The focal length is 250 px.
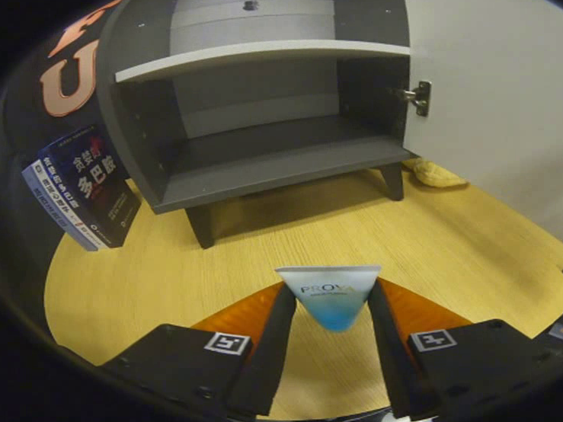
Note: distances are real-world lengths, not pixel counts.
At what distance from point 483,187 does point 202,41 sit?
59.9cm

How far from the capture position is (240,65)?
45.0cm

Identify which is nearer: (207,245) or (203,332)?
(203,332)

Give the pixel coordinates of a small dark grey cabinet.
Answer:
[264,114]

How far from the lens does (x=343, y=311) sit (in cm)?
14.2

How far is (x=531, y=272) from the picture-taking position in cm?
21.6

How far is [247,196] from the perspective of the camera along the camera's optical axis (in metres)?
0.480

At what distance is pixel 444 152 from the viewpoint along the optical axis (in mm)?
293

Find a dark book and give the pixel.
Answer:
(81,187)

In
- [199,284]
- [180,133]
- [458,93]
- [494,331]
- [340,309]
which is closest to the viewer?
[494,331]

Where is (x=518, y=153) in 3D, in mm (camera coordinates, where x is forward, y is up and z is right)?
(173, 72, 254)

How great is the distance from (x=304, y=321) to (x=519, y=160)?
12.63 inches

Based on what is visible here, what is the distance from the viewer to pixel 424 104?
28.6cm

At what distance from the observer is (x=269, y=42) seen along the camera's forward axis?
0.785 feet

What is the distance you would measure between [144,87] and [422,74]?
16.06 inches

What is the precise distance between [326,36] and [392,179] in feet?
1.362

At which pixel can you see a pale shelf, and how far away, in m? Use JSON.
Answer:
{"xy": [265, 49], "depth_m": 0.245}

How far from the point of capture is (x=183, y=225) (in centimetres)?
43.3

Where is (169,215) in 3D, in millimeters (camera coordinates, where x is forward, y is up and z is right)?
(460, -11, -223)

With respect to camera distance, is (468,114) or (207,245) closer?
(468,114)
